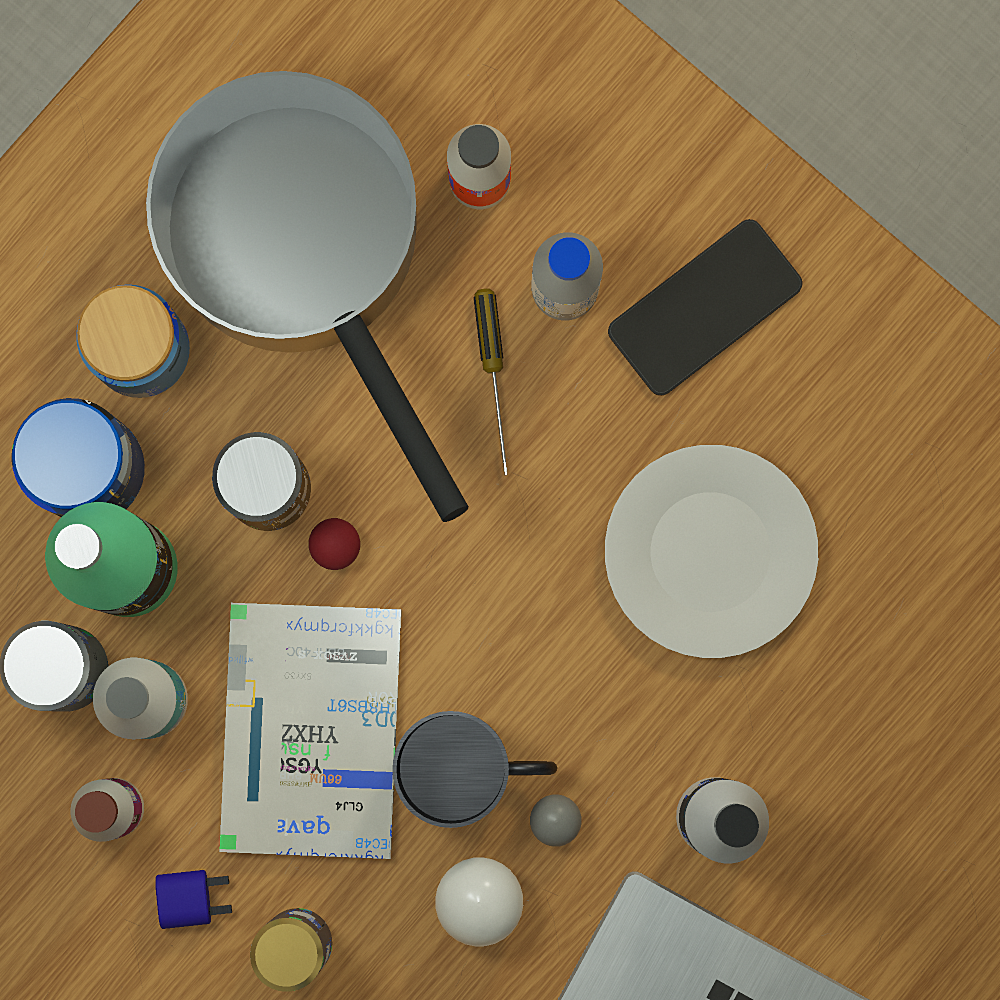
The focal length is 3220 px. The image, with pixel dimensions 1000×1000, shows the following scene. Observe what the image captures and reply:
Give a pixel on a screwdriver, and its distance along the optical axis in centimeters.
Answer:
[490, 347], 247.9 centimeters

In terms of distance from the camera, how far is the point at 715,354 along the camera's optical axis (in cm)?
248.7

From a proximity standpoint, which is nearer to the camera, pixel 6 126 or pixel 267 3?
pixel 267 3

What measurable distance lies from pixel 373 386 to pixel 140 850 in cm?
40.8

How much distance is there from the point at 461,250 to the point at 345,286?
94 mm

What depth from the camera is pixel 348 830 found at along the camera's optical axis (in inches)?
96.69

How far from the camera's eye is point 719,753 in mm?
2474

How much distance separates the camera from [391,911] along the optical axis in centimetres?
246.5

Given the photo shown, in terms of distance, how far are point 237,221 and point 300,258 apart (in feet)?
0.186

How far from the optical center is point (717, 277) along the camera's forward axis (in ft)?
8.173

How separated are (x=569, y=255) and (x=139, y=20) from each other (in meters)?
0.422

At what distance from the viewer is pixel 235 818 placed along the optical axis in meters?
2.457

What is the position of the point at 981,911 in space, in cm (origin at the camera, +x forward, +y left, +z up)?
(246.5, -36.8, -31.5)

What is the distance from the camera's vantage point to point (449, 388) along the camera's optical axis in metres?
2.493

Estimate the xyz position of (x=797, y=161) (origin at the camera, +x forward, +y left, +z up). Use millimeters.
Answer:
(2506, -231, 263)

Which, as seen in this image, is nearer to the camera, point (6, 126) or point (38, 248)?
point (38, 248)

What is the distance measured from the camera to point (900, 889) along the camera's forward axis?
8.092ft
